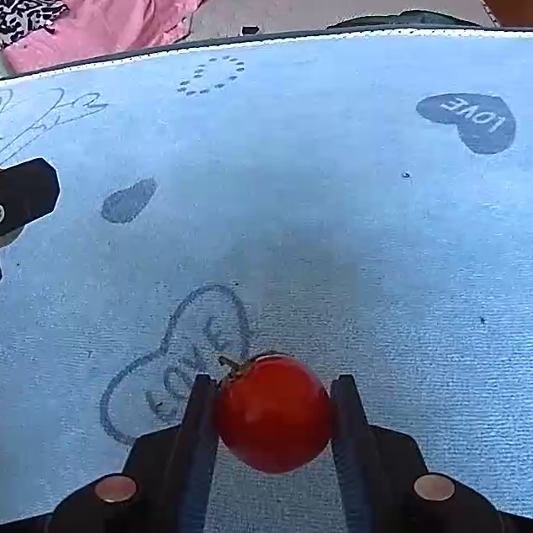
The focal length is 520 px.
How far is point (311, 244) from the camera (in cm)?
24.5
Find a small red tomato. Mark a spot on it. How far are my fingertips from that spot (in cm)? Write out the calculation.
Where the fingertips would meet: at (273, 405), depth ≈ 12.9 cm
Small red tomato: at (273, 411), depth ≈ 10.9 cm
Ahead = object depth - fingertip depth = 10.9 - 12.9 = -2.0 cm
Right of the fingertips ≈ 0.0 cm
Down from the fingertips ≈ -0.4 cm
Total distance = √(ahead² + right² + down²) = √((-2.0)² + 0.0² + (-0.4)²) = 2.0 cm
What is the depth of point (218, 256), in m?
0.249
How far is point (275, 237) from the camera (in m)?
0.252
